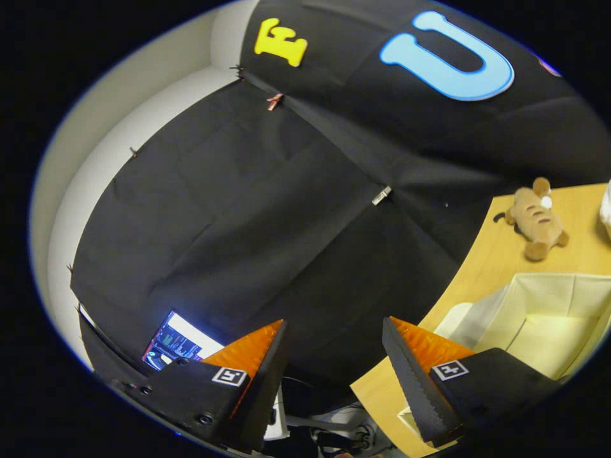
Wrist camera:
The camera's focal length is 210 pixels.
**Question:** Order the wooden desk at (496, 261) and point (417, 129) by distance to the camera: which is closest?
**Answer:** For the wooden desk at (496, 261) versus point (417, 129), closer to the camera is the wooden desk at (496, 261).

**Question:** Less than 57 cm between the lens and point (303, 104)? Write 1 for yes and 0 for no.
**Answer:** 0

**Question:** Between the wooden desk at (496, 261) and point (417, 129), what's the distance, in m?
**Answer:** The direct distance between the wooden desk at (496, 261) and point (417, 129) works out to 0.547 m.

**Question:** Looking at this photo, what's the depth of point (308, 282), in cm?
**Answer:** The distance between the lens and point (308, 282) is 77.7 cm.

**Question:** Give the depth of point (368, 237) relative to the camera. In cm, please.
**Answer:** In this image, the depth of point (368, 237) is roughly 81.0 cm.

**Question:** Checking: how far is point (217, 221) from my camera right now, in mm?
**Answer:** Point (217, 221) appears at a camera distance of 795 mm.

